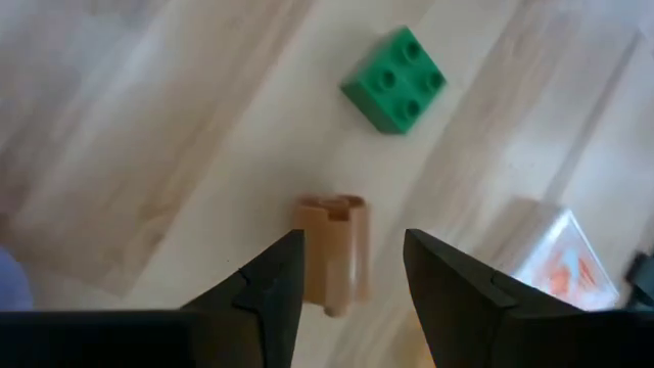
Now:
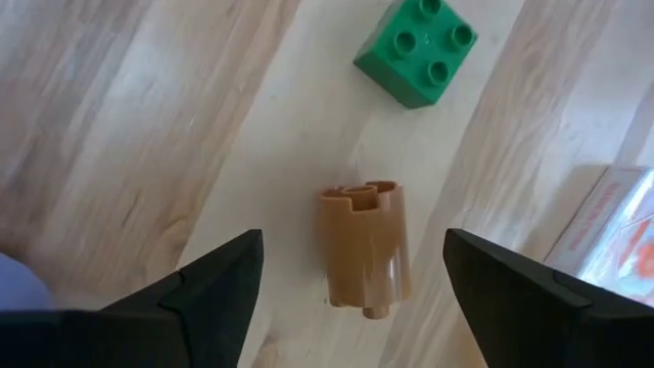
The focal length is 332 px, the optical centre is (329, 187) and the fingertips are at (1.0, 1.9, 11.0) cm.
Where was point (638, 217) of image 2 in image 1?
[554, 248]
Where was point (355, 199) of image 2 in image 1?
[330, 211]
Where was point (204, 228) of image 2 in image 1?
[184, 222]
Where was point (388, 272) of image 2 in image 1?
[350, 275]
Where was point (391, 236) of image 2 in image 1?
[356, 245]
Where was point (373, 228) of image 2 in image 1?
[342, 237]
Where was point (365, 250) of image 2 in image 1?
[333, 255]
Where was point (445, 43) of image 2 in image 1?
[420, 84]
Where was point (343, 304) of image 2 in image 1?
[307, 301]
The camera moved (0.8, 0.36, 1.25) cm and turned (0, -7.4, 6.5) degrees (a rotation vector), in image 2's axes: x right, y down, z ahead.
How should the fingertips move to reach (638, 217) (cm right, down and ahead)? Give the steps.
Same point in image 1: (554, 248)
Lens distortion: small
With the camera's turn undone = (554, 248) rotated by (0, 7.4, -6.5) degrees = (629, 223)
Parallax in x = 629 - 638 = -9 px, too small to triangulate
Depth by eye ≈ 14.7 cm
Right of the camera ≈ 13.9 cm
Down from the camera ≈ 1.4 cm
Offset = (right, down, depth) - fingertips = (13.9, 1.4, 14.7) - (1.0, 1.9, 11.0) = (12.9, -0.5, 3.7) cm
Would the fingertips close on that exact spot? no
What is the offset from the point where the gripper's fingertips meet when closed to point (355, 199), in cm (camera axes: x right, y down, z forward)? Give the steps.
Same point in image 1: (330, 211)
Lens distortion: small
With the camera's turn undone = (330, 211) rotated by (0, 7.4, -6.5) degrees = (376, 209)
Parallax in x = 376 - 355 = 21 px
Pixels from centre = 376 - 329 = 47 px
Depth = (focal length * move right - pixels from centre * move ahead) / parallax = (332 * 0.8 - 47 * 1.25) / 21 = (265.6 - 58.75) / 21 = 206.85 / 21 = 9.8 cm
Right of the camera = (x - centre x) * depth / focal length = (355 - 329) * 9.8 / 332 = 0.8 cm
Down from the camera = (y - centre y) * depth / focal length = (199 - 187) * 9.8 / 332 = 0.4 cm
Offset = (right, down, depth) - fingertips = (0.8, 0.4, 9.8) - (1.0, 1.9, 11.0) = (-0.2, -1.5, -1.2) cm
Would the fingertips close on that exact spot? no
